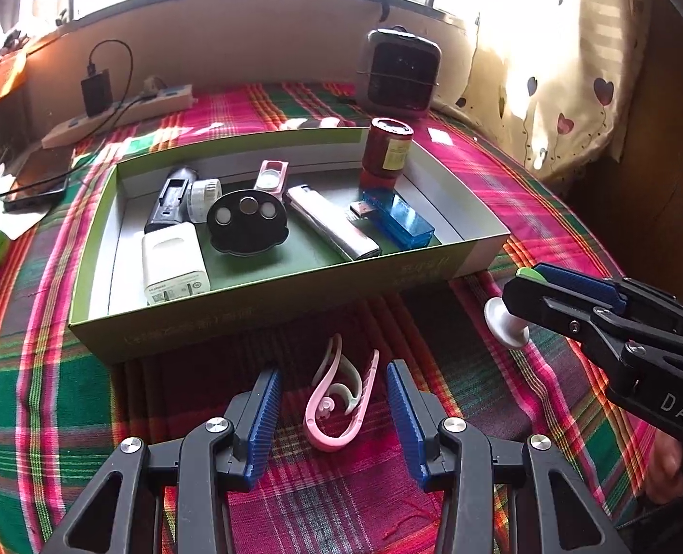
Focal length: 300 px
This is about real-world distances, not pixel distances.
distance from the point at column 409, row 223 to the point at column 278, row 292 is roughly 4 inches
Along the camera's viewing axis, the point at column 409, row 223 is 7 inches out.
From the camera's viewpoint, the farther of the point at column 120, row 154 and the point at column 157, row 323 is the point at column 120, row 154.
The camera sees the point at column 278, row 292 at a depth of 5 inches.
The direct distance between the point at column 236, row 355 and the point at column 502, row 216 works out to 10 inches.
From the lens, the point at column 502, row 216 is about 10 inches away.
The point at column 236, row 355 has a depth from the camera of 5 inches.
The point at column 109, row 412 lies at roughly 4 inches from the camera.
